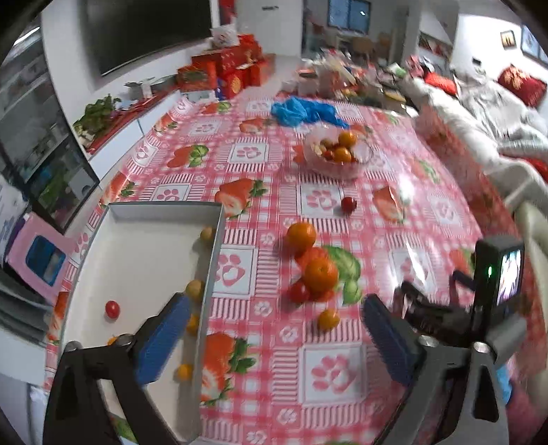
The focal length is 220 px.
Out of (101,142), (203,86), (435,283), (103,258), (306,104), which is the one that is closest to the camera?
(435,283)

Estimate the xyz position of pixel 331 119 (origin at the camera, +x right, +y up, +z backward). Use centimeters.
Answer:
(14.4, 26.4, -49.4)

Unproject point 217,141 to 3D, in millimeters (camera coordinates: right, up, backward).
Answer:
(-124, 179, -442)

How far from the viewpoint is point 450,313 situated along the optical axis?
0.524 ft

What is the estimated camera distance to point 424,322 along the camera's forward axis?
157 mm

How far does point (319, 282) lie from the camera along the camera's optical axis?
0.223m

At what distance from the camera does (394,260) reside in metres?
0.263

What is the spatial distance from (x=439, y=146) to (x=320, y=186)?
430mm

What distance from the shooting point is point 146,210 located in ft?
0.964

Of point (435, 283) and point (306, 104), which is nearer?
point (435, 283)

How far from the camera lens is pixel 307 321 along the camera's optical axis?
0.221m

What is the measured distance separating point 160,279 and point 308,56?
16.935ft

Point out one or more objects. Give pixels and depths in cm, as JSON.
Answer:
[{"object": "lone red tomato", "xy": [349, 204], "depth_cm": 30.4}, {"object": "shallow white tray", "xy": [140, 246], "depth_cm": 27.6}, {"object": "small orange tomato", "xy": [328, 320], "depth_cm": 20.4}, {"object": "desk", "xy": [430, 211], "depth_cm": 31.9}]

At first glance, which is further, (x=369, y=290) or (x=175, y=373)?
(x=369, y=290)

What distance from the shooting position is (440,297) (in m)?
0.224

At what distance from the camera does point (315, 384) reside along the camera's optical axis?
6.92 inches

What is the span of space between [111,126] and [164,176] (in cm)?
147.3

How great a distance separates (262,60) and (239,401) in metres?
3.164
